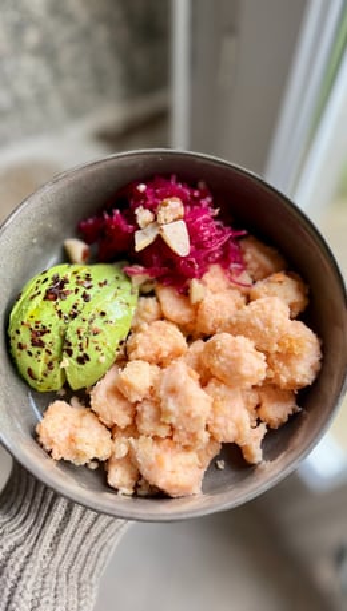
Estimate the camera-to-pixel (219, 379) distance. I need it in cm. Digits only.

43.0

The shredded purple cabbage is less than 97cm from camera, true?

yes

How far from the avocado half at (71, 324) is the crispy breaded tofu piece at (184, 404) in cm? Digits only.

6.2

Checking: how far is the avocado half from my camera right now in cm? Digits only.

43.9

